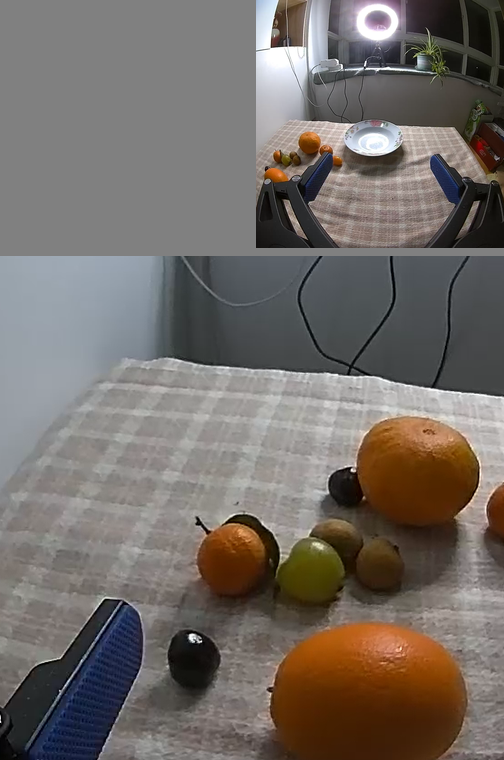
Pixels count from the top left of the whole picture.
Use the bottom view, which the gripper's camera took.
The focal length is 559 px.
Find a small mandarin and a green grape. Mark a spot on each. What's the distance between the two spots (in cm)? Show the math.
Small mandarin: at (234, 560), depth ≈ 27.4 cm
Green grape: at (311, 570), depth ≈ 27.9 cm
Gap in the image plane ≈ 3.9 cm
Depth gap = 27.9 − 27.4 = 0.5 cm
Straight-line distance = √(gap in the image plane² + depth gap²) = √(3.9² + 0.5²) = 3.9 cm
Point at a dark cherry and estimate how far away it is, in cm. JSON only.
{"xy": [193, 658], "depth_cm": 23.3}
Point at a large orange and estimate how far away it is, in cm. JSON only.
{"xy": [370, 701], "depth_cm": 18.5}
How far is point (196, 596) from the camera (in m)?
0.283
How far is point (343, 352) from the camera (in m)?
0.761
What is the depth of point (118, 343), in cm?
55.1
